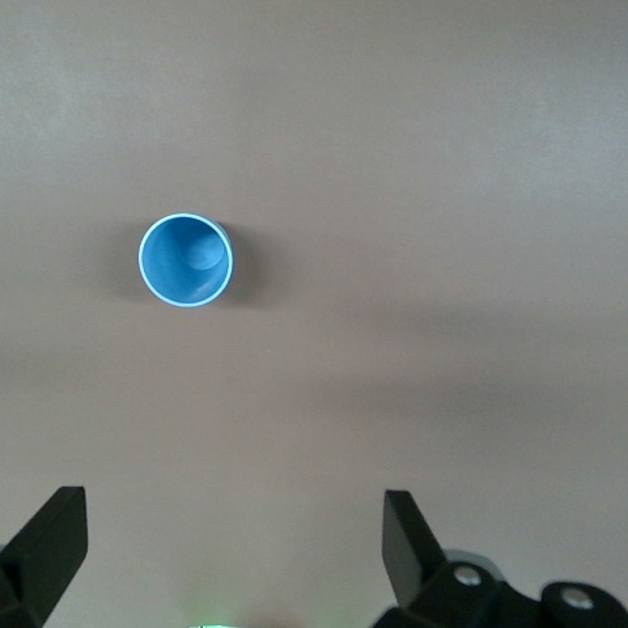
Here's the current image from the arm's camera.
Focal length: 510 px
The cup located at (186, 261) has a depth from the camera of 0.52 meters.
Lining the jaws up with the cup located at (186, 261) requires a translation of 0.08 meters to the left and 0.07 meters up.
